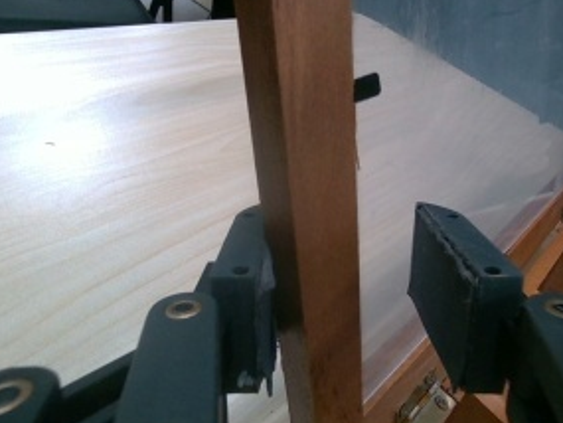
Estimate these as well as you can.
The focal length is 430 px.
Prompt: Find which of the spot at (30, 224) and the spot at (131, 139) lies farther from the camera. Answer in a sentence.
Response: That's the spot at (131, 139).

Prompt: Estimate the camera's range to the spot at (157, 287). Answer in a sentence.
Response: The depth is 19.8 centimetres.

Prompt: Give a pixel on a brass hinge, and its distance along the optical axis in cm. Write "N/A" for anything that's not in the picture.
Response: (423, 414), 12.1 centimetres

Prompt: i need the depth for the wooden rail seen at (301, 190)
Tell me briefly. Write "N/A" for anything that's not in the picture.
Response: 6.7 centimetres or so.

